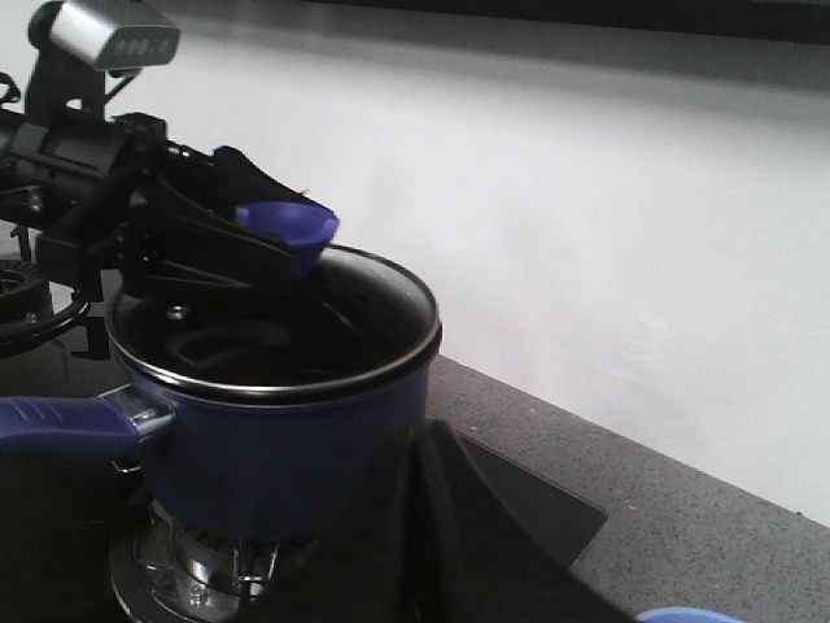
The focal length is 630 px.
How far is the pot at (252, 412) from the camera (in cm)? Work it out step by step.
Physical size ≈ 16.4 cm
Edge pixels: (47, 451), (428, 366)
Size in the image = √((428 - 47)² + (451 - 366)²) = 390 px
Depth = focal length × physical size / size in the image = 630 × 16.4 / 390 = 26.5 cm
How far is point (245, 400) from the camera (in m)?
0.27
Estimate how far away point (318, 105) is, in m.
0.66
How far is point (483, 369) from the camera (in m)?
0.62
